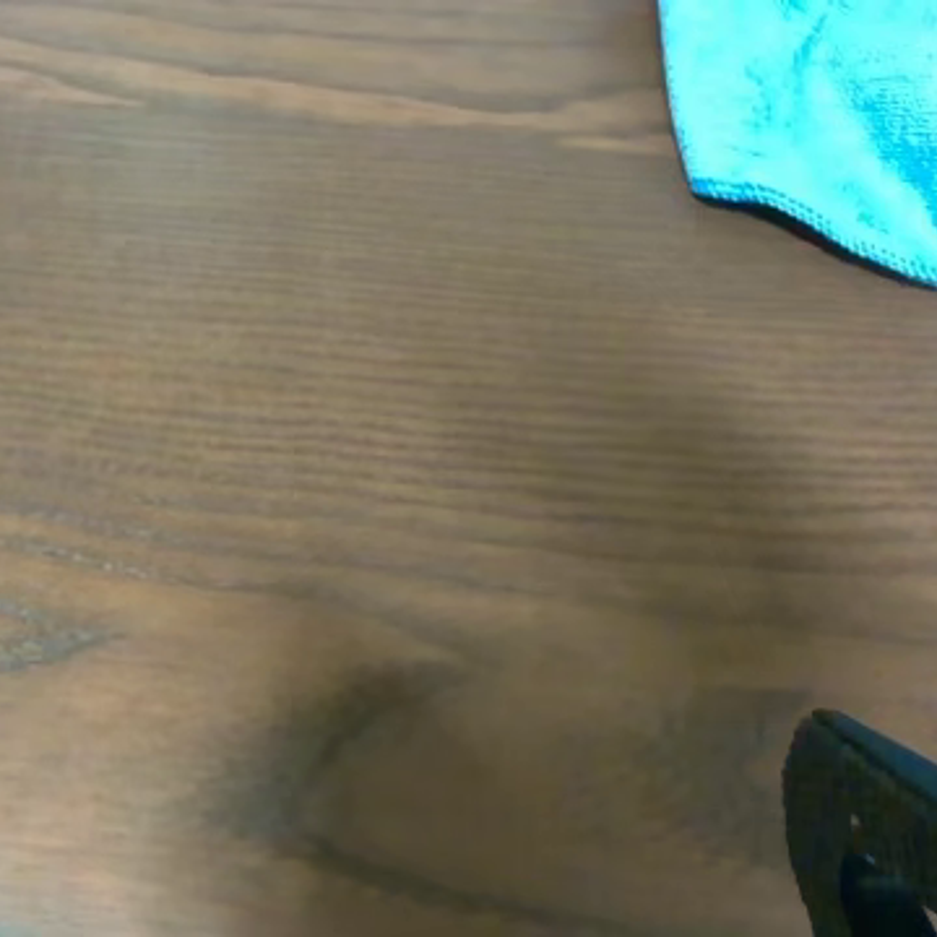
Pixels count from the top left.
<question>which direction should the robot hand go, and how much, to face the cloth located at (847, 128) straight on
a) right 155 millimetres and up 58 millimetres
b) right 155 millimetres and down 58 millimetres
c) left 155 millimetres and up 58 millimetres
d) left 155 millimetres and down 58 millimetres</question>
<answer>a</answer>
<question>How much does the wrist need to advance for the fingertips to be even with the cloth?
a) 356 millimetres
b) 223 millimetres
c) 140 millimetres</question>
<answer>b</answer>
